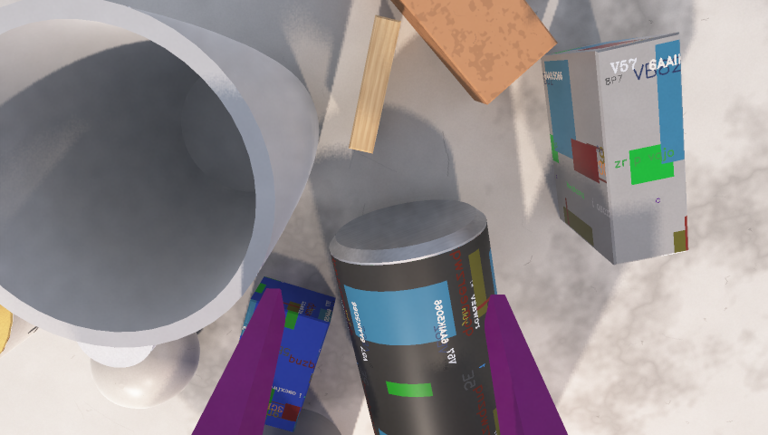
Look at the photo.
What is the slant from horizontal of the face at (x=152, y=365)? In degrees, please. 36 degrees.
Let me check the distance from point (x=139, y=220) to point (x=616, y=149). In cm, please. 18.6 centimetres.
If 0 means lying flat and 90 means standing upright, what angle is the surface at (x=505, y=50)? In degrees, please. 0 degrees.
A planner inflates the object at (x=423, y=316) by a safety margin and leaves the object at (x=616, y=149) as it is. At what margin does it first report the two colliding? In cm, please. 4.4 centimetres.
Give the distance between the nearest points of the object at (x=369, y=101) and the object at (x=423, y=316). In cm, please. 3.4 centimetres.
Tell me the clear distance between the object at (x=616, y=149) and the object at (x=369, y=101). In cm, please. 7.1 centimetres.
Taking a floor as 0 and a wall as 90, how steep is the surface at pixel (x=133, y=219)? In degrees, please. 87 degrees.
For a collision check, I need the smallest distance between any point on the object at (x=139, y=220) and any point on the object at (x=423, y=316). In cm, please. 2.5 centimetres.
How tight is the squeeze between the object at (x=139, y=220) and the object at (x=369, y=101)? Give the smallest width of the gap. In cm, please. 1.4 centimetres.
